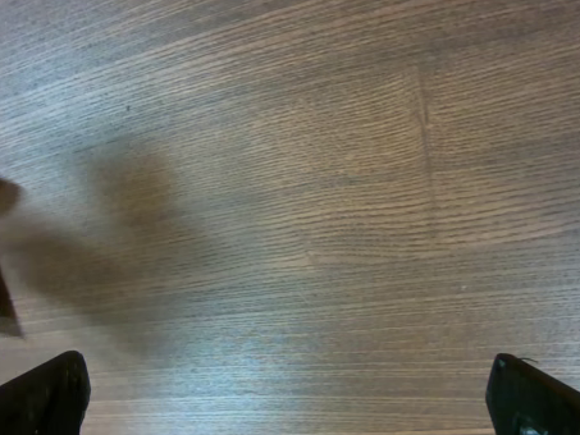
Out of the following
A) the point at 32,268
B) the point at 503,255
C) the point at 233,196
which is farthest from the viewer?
the point at 32,268

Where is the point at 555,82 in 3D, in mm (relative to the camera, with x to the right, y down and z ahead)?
(129, -66, 201)

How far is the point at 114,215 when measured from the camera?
27.8 cm

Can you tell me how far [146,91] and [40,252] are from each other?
5.86 inches

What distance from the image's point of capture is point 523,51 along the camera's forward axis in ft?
0.659

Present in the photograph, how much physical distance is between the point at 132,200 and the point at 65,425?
20.2 cm

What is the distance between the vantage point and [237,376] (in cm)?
28.9

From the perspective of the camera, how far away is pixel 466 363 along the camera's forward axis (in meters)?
0.248

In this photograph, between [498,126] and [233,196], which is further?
[233,196]

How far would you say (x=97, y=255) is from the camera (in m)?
0.290

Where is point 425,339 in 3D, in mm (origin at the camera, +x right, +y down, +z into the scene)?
(82, 74, 250)

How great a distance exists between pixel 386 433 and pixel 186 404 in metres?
0.145

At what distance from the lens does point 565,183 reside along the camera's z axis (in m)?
0.211

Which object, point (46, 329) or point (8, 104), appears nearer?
point (8, 104)

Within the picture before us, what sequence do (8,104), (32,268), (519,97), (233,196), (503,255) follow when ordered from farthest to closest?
(32,268)
(8,104)
(233,196)
(503,255)
(519,97)

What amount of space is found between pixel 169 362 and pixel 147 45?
0.704 ft

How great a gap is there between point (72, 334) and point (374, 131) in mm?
268

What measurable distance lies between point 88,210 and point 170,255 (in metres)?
0.065

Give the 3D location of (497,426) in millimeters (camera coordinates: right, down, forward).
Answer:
(46, 47, 91)

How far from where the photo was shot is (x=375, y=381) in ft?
0.872

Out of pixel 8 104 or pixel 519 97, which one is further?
pixel 8 104

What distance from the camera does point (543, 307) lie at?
0.230 metres

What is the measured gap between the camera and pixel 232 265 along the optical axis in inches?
10.53
